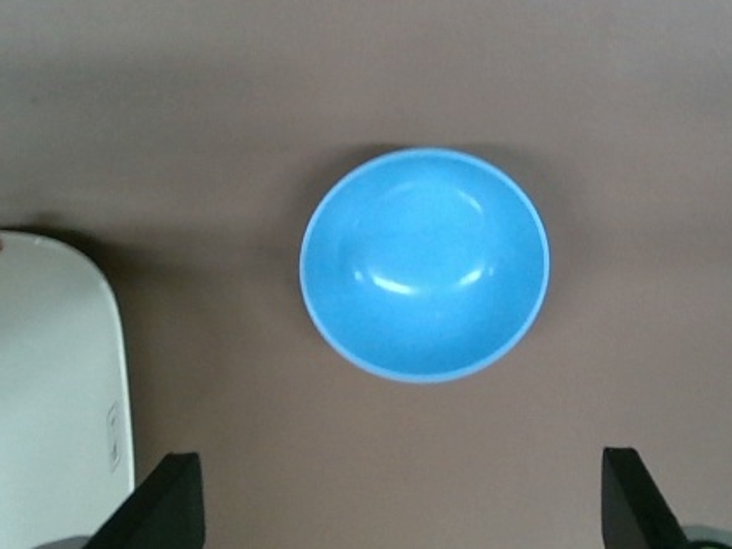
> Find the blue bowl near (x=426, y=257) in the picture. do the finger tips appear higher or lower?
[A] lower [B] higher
A
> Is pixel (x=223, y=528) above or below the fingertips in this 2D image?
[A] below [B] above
A
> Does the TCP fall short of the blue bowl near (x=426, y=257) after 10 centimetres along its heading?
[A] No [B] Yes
B
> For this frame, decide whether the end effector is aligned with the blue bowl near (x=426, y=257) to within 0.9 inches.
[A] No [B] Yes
B
